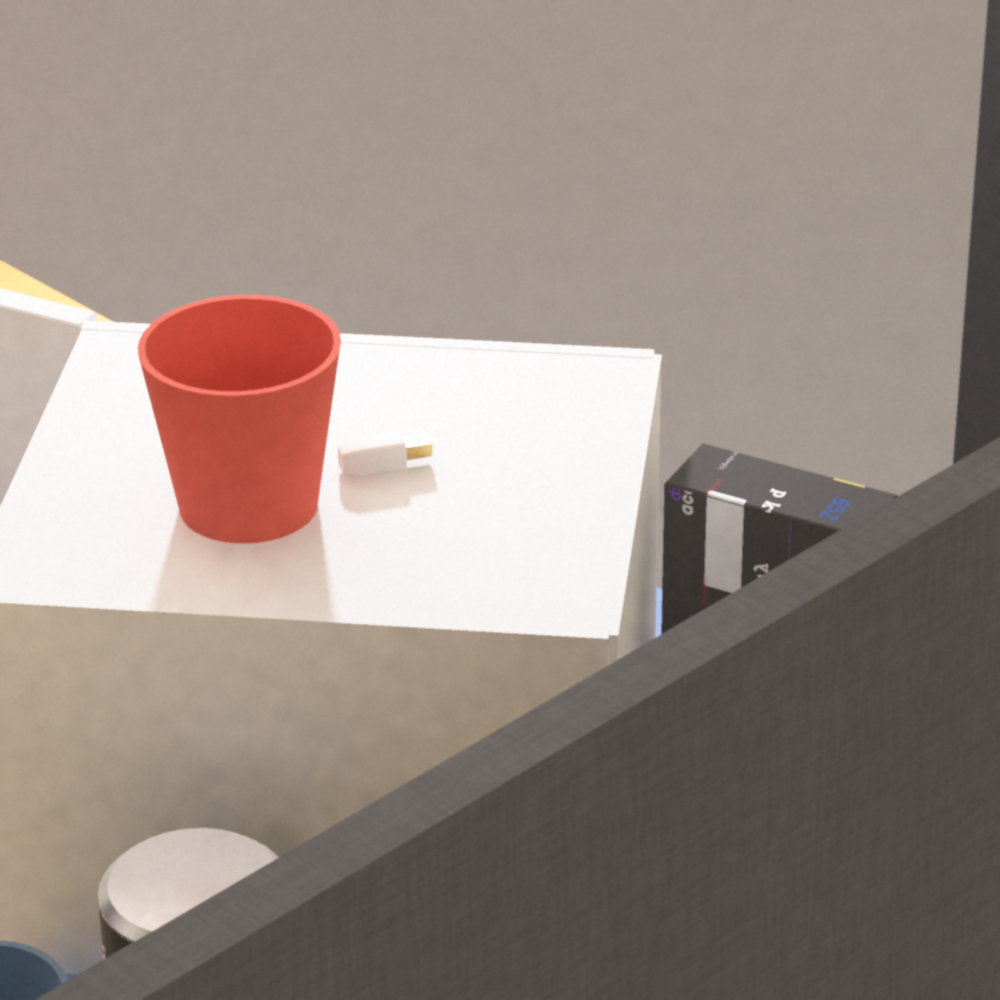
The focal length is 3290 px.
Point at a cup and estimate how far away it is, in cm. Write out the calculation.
Position in the image: (243, 437)
Endpoints: (211, 538), (246, 295)
Size in the image = √((246 - 211)² + (538 - 295)²) = 246 px
Actual size ≈ 10.1 cm
Distance from the camera = focal length × actual size / size in the image = 3290 × 10.1 / 246 = 135.1 cm
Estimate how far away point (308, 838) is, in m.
1.335
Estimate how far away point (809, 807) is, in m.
1.078
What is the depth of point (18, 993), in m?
1.292
